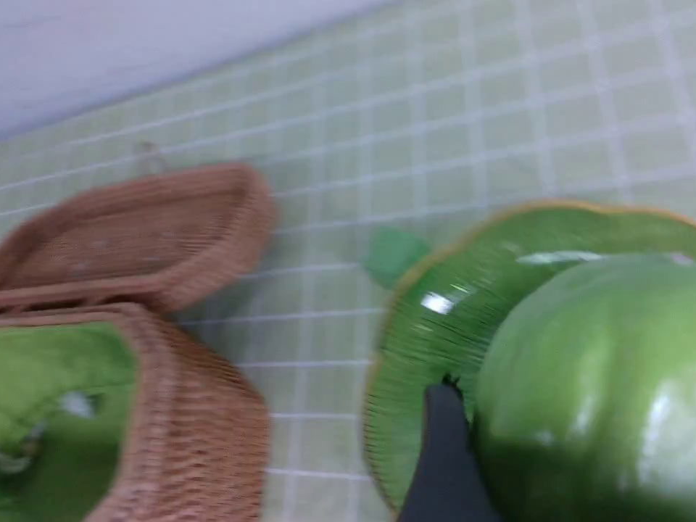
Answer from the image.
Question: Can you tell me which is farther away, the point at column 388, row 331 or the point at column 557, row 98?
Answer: The point at column 557, row 98 is more distant.

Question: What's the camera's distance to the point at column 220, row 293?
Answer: Approximately 57.0 cm.

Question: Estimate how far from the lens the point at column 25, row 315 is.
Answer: It's roughly 49.4 cm from the lens.

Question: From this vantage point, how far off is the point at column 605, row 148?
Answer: Close to 46.3 cm.

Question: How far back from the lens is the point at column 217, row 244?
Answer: It's 48.1 cm away.

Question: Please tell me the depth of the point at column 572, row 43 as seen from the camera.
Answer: Estimated at 51.5 cm.

